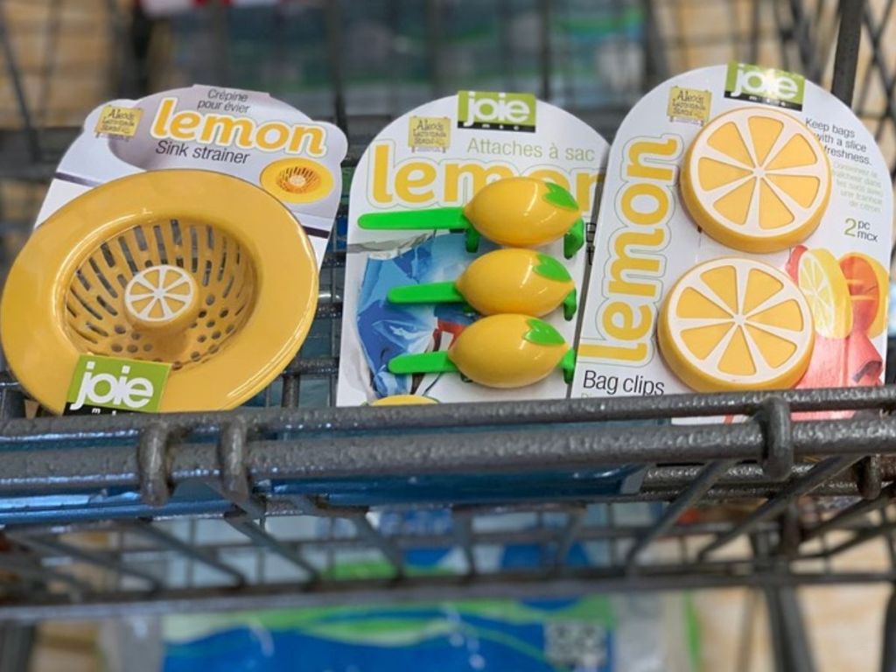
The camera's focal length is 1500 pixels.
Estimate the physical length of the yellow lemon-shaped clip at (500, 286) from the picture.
7.7 cm
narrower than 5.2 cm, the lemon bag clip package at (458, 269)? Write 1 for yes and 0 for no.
0
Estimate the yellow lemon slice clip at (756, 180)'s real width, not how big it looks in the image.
6.2 cm
